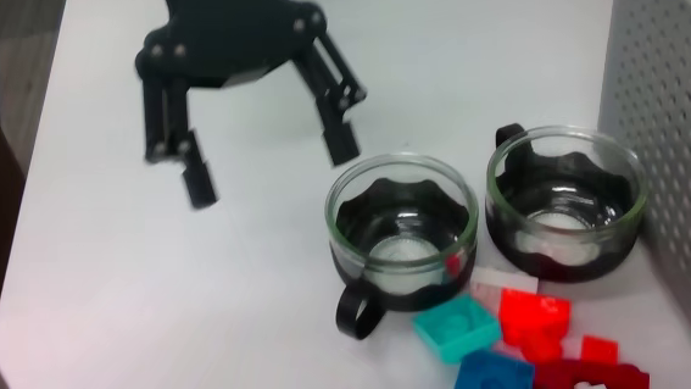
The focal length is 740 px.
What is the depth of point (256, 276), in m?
0.41
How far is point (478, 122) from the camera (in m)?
0.48
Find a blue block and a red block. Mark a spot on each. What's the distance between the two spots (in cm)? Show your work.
Blue block: at (460, 327), depth ≈ 35.1 cm
Red block: at (597, 349), depth ≈ 34.1 cm
Offset across the image ≈ 6.1 cm
Depth offset = 35.1 - 34.1 = 1.0 cm
Straight-line distance = √(offset across the image² + depth offset²) = √(6.1² + 1.0²) = 6.2 cm
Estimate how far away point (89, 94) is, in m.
0.55
